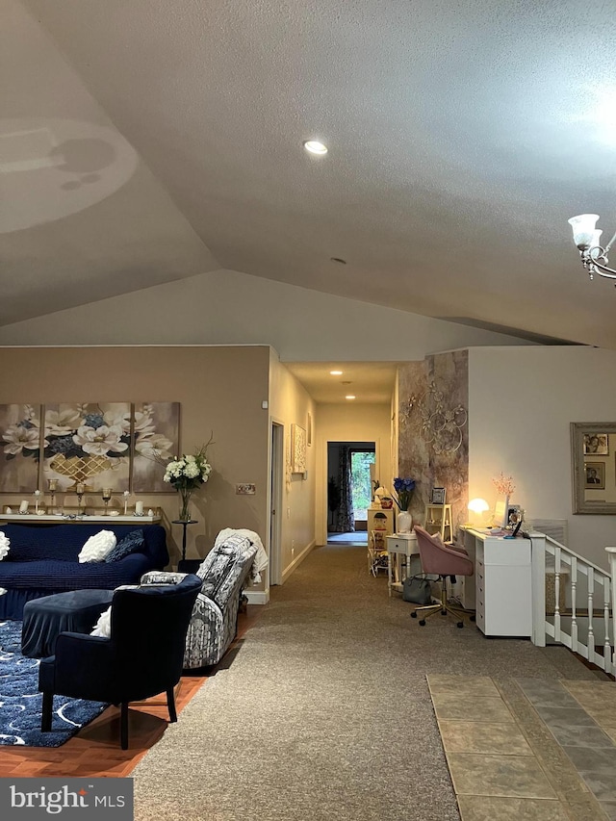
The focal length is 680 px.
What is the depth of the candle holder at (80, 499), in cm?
744.5
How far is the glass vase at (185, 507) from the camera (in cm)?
716.8
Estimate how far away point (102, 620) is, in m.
4.105
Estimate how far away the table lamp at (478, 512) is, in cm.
720.3
